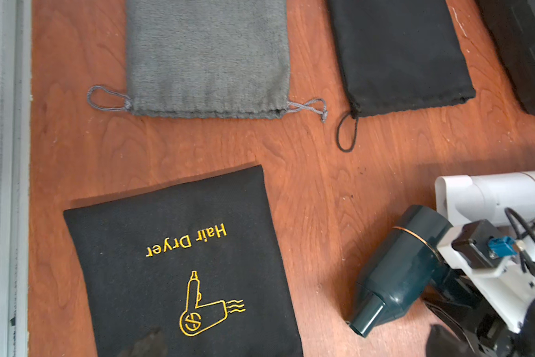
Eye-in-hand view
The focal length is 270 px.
> teleop check: sideways distance from claw to the white dryer at (507,199)? I need it in cm. Number only. Positive means left.
-25.9
> would 10cm of forward travel leave the gripper short of the white dryer at (507,199)
Reply YES or NO.
YES
